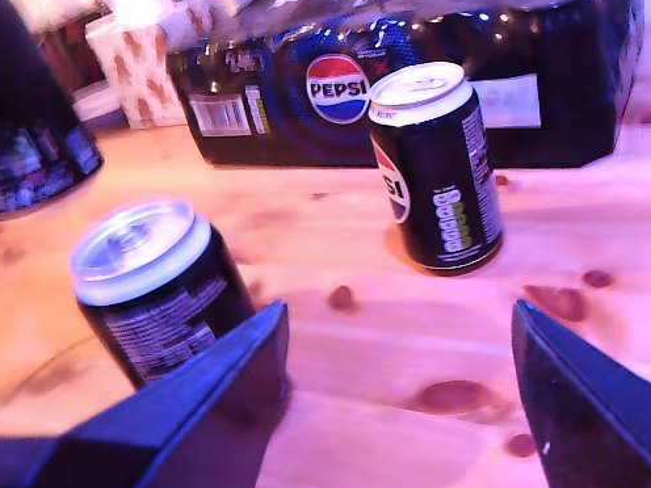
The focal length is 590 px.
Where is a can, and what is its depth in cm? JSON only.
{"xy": [427, 125], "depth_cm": 31.1}
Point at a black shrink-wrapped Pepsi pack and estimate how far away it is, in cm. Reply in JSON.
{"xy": [537, 13], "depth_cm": 38.8}
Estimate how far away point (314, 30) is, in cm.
47.5
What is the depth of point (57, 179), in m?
0.30
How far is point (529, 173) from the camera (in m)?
0.44
